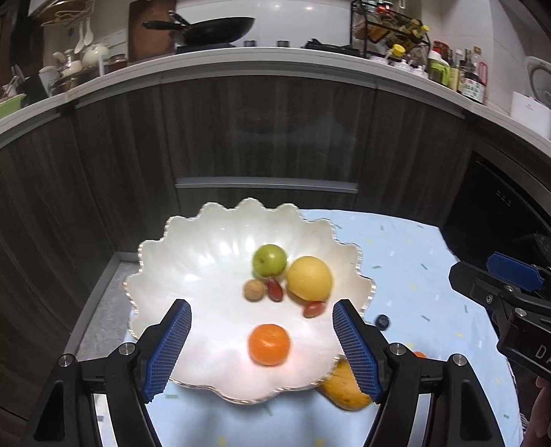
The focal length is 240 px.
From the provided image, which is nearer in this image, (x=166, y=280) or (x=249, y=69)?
(x=166, y=280)

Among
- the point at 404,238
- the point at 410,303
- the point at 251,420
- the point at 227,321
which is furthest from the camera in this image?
the point at 404,238

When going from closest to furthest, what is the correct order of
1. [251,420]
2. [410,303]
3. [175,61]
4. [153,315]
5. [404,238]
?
[251,420]
[153,315]
[410,303]
[404,238]
[175,61]

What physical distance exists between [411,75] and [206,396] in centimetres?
79.8

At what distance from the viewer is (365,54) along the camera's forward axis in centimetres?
72.5

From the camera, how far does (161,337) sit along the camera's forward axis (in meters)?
0.074

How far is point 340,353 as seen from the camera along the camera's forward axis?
0.186 meters

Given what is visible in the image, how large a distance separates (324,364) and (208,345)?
13.0 cm

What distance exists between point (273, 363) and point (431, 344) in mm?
222

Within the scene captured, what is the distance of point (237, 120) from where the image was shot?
59.4cm

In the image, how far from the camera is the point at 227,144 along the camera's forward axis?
2.090ft

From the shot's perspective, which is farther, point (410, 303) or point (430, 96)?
point (430, 96)

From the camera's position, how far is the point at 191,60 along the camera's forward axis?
0.464 m

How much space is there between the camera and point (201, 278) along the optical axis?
311 mm

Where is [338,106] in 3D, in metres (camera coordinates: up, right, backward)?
(0.321, 0.175, -0.570)

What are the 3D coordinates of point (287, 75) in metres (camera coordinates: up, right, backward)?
(0.384, 0.035, -0.521)

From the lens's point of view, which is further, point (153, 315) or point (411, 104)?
point (411, 104)

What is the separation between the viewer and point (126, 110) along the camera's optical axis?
0.541 meters

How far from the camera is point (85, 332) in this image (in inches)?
24.53

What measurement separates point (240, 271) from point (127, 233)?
74.4cm

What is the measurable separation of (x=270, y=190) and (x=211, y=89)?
1.167 feet

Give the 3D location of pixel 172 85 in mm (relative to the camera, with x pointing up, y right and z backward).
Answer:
(388, -274, -518)

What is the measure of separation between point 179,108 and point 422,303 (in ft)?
2.339
